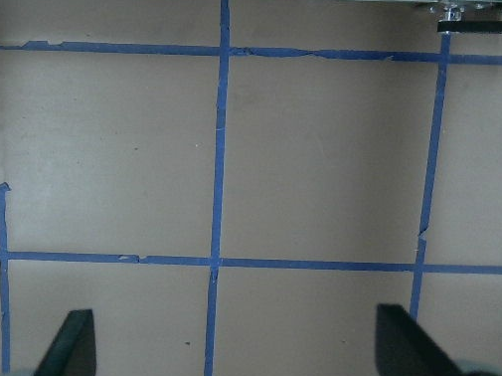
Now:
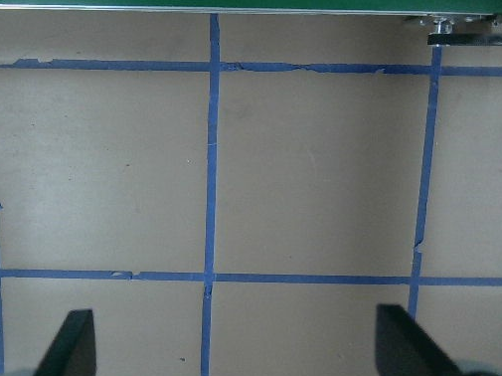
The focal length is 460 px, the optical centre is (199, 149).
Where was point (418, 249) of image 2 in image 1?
[422, 236]
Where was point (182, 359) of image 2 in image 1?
[187, 343]
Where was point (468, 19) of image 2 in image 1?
[479, 6]
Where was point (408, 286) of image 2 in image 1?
[412, 274]
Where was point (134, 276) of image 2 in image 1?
[141, 259]
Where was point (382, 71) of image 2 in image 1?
[390, 58]
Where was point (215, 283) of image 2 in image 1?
[221, 268]
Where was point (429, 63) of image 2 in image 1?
[438, 50]
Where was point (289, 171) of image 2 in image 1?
[297, 157]
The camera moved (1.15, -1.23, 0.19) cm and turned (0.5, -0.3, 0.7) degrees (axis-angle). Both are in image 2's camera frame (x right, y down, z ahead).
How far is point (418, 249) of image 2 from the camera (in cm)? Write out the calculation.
Same point in image 1: (422, 236)
Lens distortion: small
With the camera's turn undone = (422, 236) rotated by (-0.5, 0.3, -0.7) degrees = (426, 238)
Parallax in y = 238 - 249 = -11 px
Pixels from centre = 238 - 149 = 89 px
Depth = (focal length × move down - pixels from centre × move ahead) / parallax = (460 × (-1.23) - 89 × 0.19) / (-11) = (-565.8 - 16.91) / (-11) = -582.71 / (-11) = 53.0 cm
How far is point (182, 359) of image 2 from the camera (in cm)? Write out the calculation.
Same point in image 1: (187, 343)
Lens distortion: small
With the camera's turn undone = (187, 343) rotated by (-0.5, 0.3, -0.7) degrees = (192, 348)
Parallax in y = 348 - 359 = -11 px
Pixels from centre = 348 - 149 = 199 px
Depth = (focal length × move down - pixels from centre × move ahead) / parallax = (460 × (-1.23) - 199 × 0.19) / (-11) = (-565.8 - 37.81) / (-11) = -603.61 / (-11) = 54.9 cm
